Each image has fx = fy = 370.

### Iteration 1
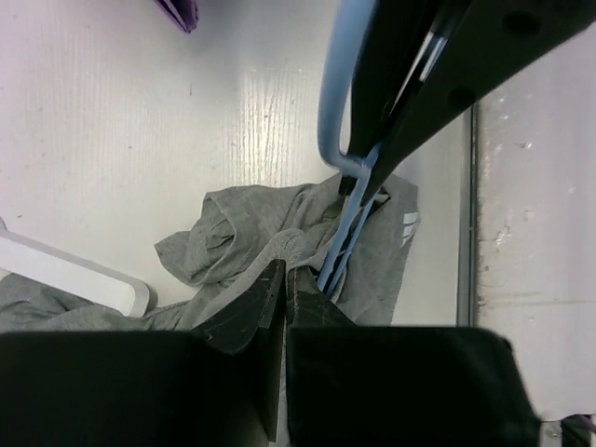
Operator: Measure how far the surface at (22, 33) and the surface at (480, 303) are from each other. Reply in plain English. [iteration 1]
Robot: My estimate is 519mm.
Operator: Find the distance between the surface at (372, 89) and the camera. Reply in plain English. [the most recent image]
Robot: It's roughly 121mm from the lens.

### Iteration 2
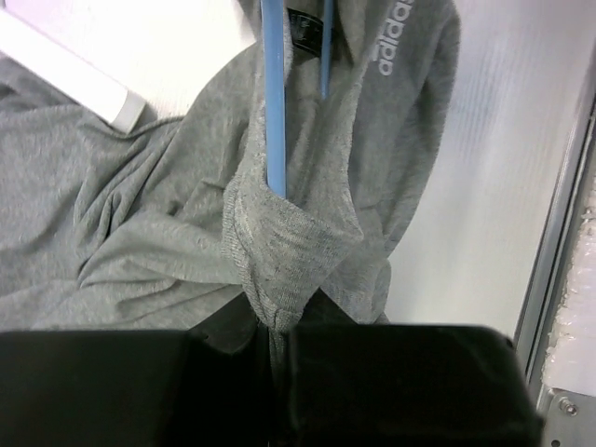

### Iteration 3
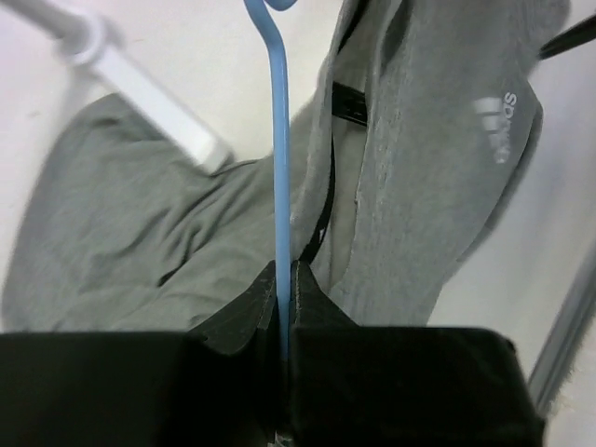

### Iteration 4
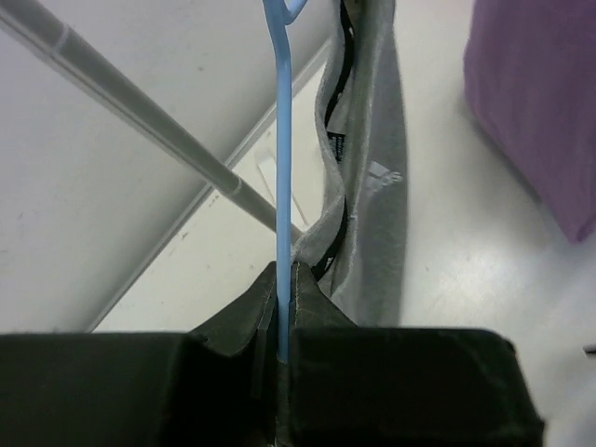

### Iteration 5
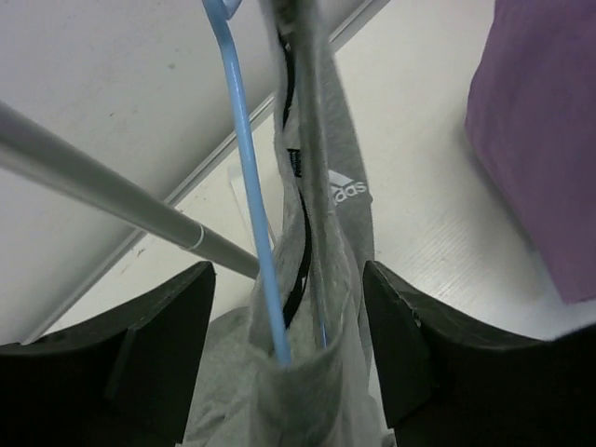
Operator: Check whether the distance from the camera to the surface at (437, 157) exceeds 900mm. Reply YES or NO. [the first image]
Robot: NO.
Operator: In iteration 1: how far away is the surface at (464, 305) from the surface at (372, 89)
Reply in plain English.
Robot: Roughly 314mm in a straight line.
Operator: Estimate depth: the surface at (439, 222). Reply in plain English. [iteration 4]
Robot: That's 502mm.
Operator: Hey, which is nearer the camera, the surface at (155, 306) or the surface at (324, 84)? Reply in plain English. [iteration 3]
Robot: The surface at (324, 84) is closer to the camera.
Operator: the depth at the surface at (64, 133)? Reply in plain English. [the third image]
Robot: Roughly 370mm.
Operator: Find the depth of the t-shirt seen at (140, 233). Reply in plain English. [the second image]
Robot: 251mm or so.
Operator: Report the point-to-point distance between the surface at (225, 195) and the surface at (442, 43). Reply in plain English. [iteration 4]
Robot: Roughly 466mm in a straight line.
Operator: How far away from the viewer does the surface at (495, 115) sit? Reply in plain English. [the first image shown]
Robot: Estimated at 355mm.
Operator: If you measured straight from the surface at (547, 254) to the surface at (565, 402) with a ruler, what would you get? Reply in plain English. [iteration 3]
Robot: About 121mm apart.
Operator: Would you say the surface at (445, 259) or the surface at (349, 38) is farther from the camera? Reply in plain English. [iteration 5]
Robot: My answer is the surface at (349, 38).
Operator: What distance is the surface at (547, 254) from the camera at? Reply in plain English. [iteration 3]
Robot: Roughly 294mm.
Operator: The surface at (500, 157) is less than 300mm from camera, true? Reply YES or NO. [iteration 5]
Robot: NO.
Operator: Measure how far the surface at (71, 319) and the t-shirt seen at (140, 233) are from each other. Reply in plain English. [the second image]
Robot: The distance is about 91mm.
